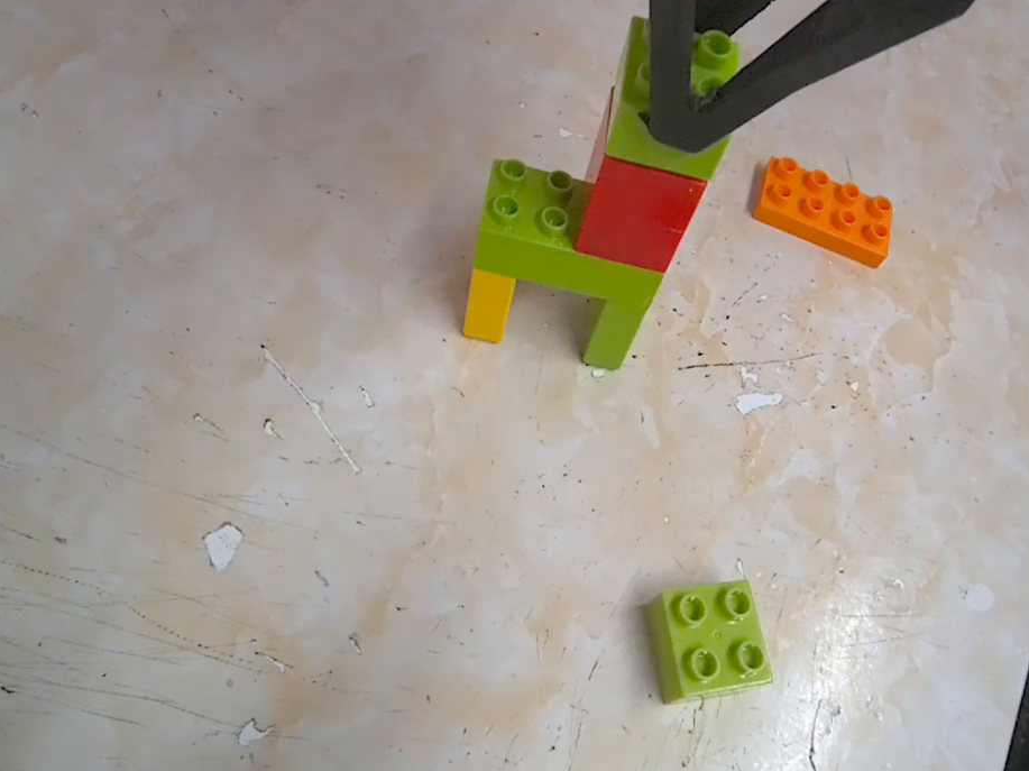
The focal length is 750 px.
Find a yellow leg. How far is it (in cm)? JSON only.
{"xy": [489, 304], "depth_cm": 27.6}
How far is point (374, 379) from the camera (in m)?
0.277
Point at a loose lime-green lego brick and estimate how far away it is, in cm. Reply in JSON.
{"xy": [708, 641], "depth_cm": 24.1}
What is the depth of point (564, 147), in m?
0.346
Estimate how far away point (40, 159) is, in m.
0.288
